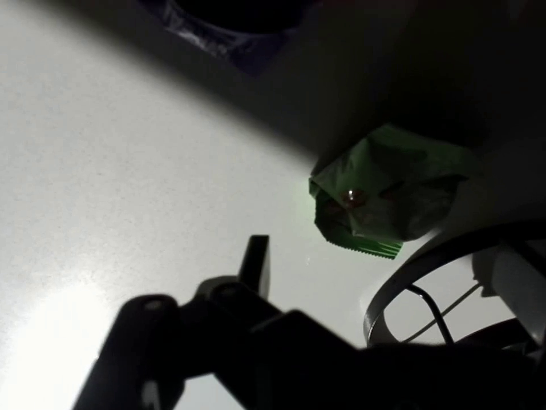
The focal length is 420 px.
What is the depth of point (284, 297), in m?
0.30
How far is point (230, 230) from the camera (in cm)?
24.9
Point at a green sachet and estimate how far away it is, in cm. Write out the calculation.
Pixel: (384, 190)
Opposite edges: (325, 237), (450, 143)
Size in pixels = √((450 - 325)² + (237 - 143)²) = 156 px
True size ≈ 8.1 cm
Distance = focal length × true size / size in pixels = 420 × 8.1 / 156 = 21.8 cm
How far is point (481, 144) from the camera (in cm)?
22.8
